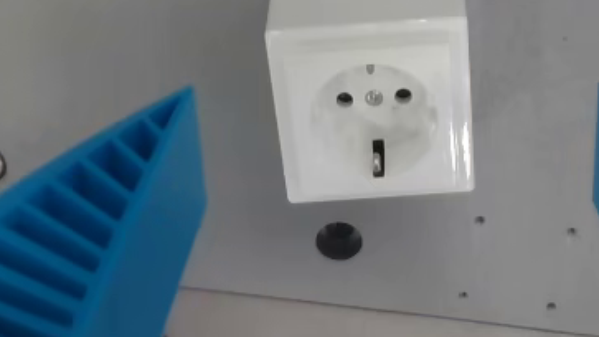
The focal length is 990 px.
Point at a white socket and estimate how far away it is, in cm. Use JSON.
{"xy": [368, 58], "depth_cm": 30.2}
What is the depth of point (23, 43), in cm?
34.8
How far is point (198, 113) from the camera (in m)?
0.36
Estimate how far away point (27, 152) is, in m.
0.37
